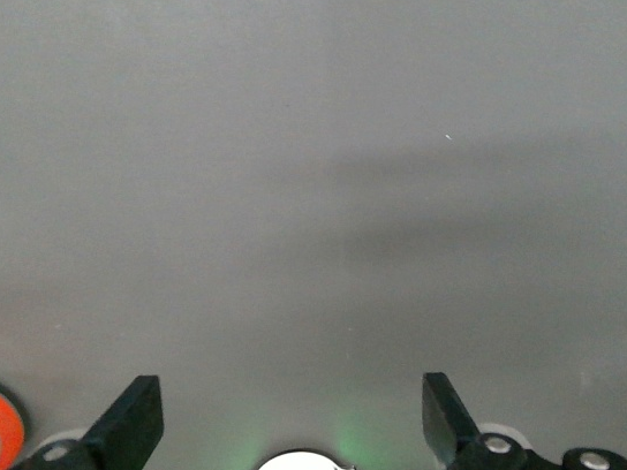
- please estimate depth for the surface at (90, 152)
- 51 cm.
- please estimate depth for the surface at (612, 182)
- 56 cm.
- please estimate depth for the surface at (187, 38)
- 47 cm.
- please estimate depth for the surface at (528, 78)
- 50 cm.
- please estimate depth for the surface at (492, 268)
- 59 cm.
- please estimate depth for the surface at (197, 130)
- 50 cm.
